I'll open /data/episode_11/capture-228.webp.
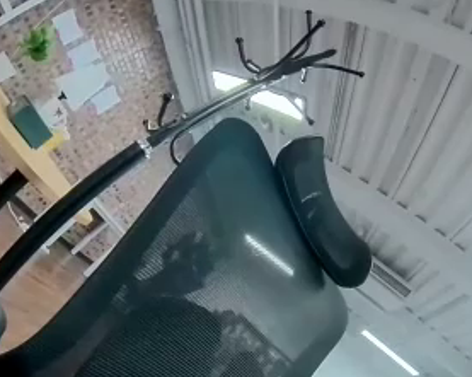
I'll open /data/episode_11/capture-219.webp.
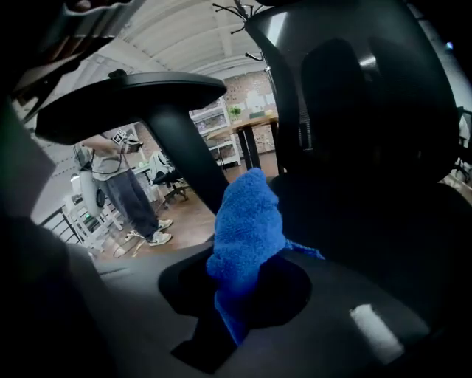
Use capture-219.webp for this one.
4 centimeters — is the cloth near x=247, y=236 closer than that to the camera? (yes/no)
No.

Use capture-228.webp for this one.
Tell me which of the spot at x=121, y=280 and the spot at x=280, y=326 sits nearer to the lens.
Comparing the spot at x=121, y=280 with the spot at x=280, y=326, the nearer to the camera is the spot at x=121, y=280.

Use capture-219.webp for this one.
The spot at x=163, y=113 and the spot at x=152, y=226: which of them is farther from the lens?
Of the spot at x=163, y=113 and the spot at x=152, y=226, the more distant from the viewpoint is the spot at x=152, y=226.

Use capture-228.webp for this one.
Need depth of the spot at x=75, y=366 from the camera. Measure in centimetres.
Relative to the camera, the spot at x=75, y=366 sits at a depth of 20.4 centimeters.

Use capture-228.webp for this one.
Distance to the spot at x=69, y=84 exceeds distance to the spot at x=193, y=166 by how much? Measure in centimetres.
Behind the spot at x=193, y=166, at a greater camera distance, sits the spot at x=69, y=84, by 64.5 centimeters.

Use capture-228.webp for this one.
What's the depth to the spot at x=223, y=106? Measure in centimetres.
The spot at x=223, y=106 sits 68.7 centimeters from the camera.

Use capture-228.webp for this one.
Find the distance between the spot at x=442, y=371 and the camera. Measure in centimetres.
The depth at the spot at x=442, y=371 is 225.2 centimeters.

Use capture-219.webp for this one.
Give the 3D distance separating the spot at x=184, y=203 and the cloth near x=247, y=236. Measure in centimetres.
The vector from the spot at x=184, y=203 to the cloth near x=247, y=236 has a length of 171.9 centimeters.

